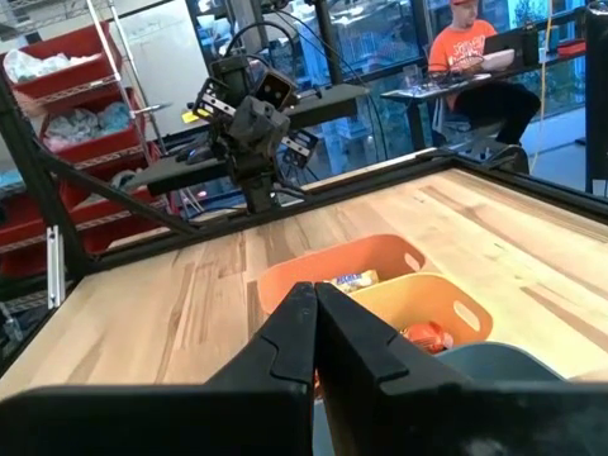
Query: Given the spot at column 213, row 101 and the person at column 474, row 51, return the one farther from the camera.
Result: the person at column 474, row 51
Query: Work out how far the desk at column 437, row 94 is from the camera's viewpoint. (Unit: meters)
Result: 2.252 meters
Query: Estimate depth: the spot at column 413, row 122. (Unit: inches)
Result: 101.2 inches
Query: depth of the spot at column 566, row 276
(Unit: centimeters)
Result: 39.7 centimeters
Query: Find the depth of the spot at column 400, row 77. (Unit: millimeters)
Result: 3677 millimeters
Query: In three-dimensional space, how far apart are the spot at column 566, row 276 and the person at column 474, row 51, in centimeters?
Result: 263.5 centimeters
